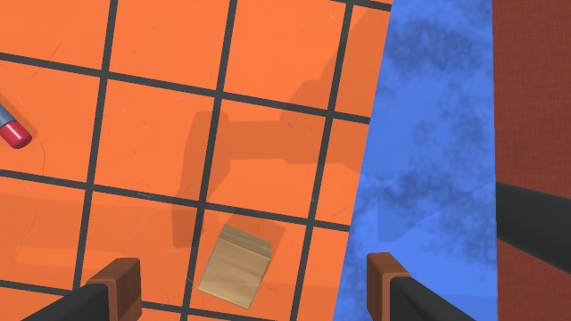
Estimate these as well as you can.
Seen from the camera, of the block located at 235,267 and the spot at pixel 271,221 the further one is the spot at pixel 271,221.
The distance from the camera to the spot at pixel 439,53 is 19.6 centimetres.
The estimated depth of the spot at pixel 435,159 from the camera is 20.1 centimetres.
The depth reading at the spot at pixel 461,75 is 19.8 centimetres.
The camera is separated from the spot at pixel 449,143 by 20.0 centimetres.
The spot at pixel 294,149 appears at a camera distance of 19.8 centimetres.
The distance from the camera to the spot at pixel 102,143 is 19.4 centimetres.
